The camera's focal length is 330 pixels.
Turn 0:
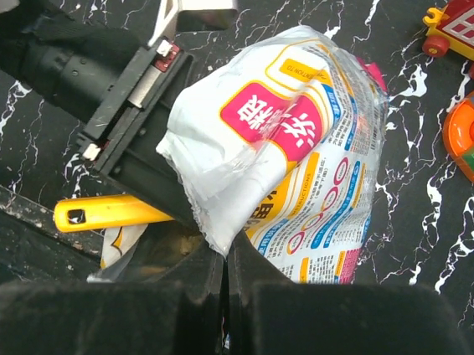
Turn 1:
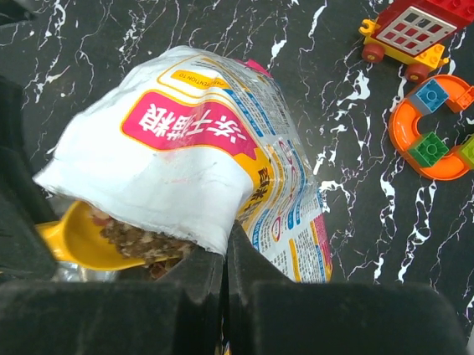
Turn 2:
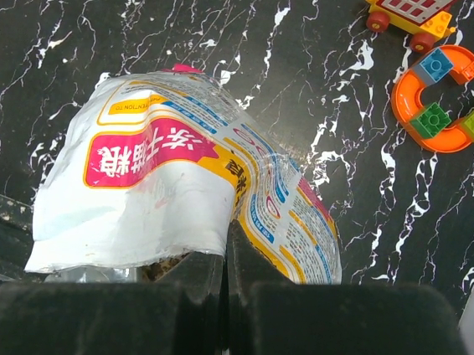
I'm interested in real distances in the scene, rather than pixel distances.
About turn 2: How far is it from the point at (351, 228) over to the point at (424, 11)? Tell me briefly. That's roughly 27.6 centimetres.
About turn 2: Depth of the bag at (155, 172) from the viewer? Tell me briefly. Approximately 14.8 centimetres.
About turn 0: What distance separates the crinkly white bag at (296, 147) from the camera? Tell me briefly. Looks like 13.5 centimetres.
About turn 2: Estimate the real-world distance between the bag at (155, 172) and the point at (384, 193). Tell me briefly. 38.1 centimetres
